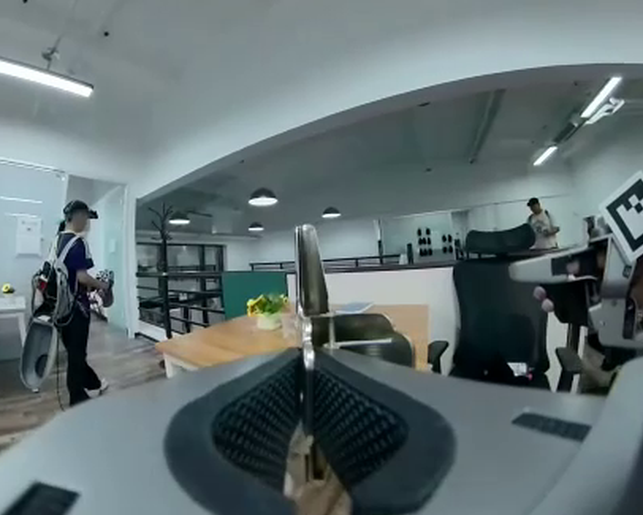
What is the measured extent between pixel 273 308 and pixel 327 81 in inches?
69.52

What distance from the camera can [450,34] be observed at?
3.925 ft

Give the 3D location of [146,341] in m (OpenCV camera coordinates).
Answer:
(-2.415, 1.256, 2.813)

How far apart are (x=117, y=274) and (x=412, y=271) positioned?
12.762 ft

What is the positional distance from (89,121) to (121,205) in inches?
53.12

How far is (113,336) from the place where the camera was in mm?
2822

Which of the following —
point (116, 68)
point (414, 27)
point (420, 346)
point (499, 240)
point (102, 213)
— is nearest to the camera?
point (420, 346)

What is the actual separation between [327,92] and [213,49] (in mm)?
1995

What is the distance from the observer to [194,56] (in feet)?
7.174

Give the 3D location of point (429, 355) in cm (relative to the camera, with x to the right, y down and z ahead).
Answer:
(46.9, 42.8, 98.0)

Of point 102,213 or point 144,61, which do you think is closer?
point 144,61

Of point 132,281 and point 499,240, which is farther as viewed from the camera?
point 132,281

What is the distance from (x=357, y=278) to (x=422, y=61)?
159.4 cm

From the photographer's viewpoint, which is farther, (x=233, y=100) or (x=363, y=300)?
(x=233, y=100)

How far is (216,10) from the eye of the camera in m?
1.639

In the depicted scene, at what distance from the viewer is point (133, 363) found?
7.065ft

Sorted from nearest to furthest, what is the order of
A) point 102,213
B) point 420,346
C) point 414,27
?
point 420,346 → point 414,27 → point 102,213

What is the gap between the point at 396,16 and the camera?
52.81 inches

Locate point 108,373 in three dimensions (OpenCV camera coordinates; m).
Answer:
(-2.166, 1.294, 1.852)

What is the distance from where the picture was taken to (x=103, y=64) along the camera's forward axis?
1.696m

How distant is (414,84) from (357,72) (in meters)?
0.469

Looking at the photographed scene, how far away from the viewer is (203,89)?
2312mm

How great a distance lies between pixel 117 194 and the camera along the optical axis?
2887mm
